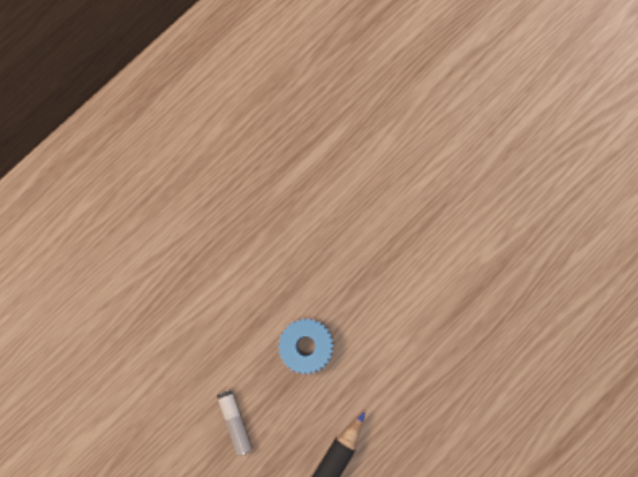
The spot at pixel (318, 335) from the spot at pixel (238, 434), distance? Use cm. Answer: 8.6
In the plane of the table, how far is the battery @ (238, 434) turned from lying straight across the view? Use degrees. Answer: 70
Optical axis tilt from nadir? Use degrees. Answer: 10
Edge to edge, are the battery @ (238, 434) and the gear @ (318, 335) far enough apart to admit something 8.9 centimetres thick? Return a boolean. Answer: False
